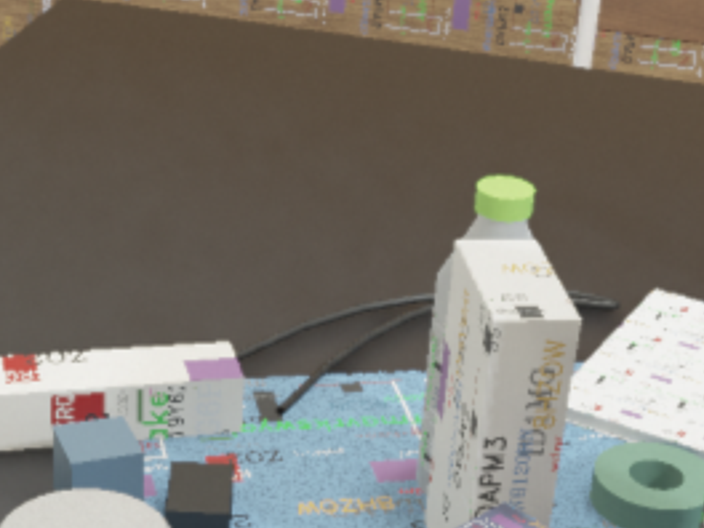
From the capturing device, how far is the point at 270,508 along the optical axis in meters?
0.971

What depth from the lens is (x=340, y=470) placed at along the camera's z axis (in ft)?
3.318

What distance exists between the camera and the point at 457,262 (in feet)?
2.923

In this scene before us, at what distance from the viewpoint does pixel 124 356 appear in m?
1.037

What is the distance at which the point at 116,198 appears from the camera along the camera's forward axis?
52.81 inches

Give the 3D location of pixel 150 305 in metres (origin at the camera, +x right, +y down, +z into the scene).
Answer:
(-0.137, 0.028, 1.187)

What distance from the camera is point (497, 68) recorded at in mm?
1672

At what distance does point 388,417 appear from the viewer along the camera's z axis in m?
1.070

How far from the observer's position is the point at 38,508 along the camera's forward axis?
0.770 metres

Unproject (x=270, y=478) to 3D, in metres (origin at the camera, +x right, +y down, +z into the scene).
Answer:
(-0.047, 0.123, 0.998)

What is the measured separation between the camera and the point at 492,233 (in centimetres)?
92.9
